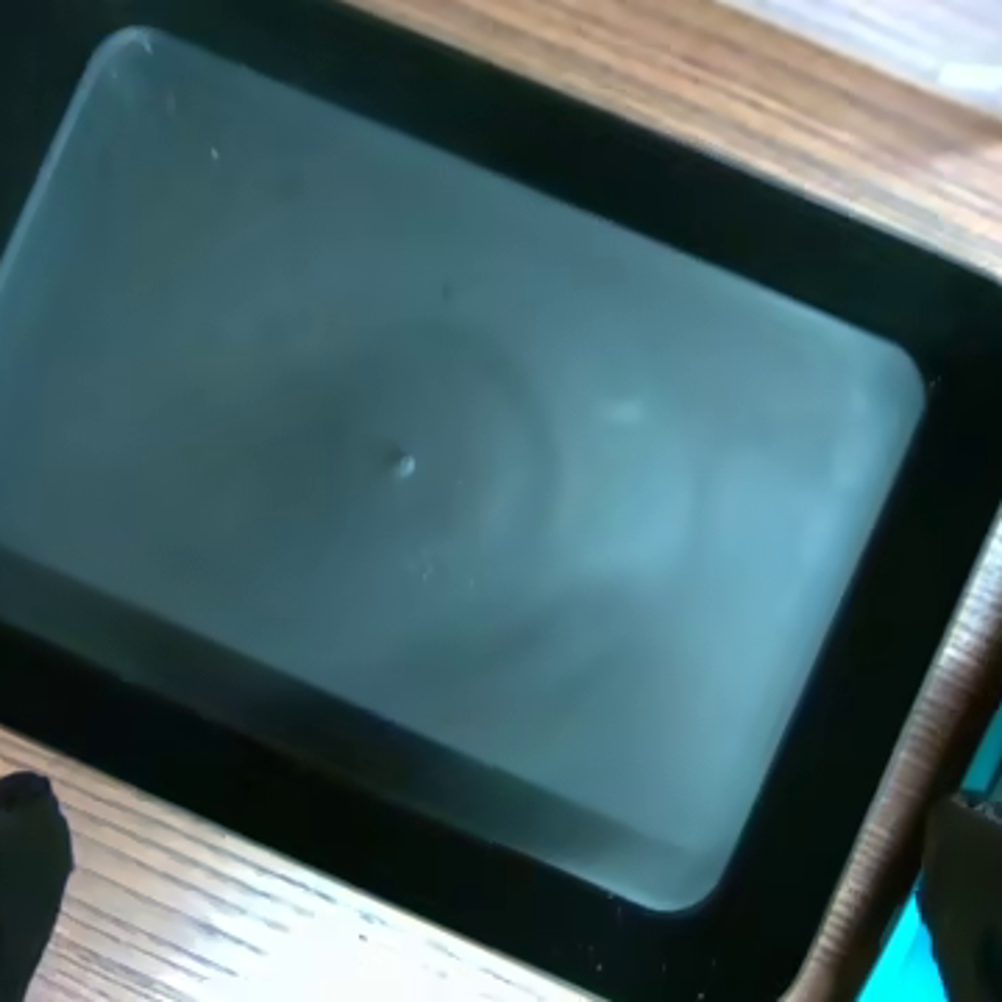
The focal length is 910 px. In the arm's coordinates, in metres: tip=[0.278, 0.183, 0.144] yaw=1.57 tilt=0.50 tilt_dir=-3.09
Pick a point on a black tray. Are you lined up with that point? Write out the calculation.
Black tray: pixel (413, 474)
Where the gripper would land: (506, 649)
Error right in the picture ≈ -0.025 m
Error up in the picture ≈ 0.048 m
Picture right, in the arm's axes = (cos(yaw), sin(yaw)) = (cos(1.57), sin(1.57)) = (0.001, 1.000)
Picture up, in the arm's axes = (-sin(yaw), cos(yaw)) = (-1.000, 0.001)
Move = error right * picture right + error up * picture up = -0.025 * (0.001, 1.000) + 0.048 * (-1.000, 0.001) = (-0.048, -0.025) m
Target = tip + move = (0.278, 0.183) + (-0.048, -0.025) = (0.230, 0.158) m
Length of the move = sqrt((-0.048)^2 + (-0.025)^2) = 0.054 m
Lined up (within 0.02 m)? 0.054 >= 0.02, so no
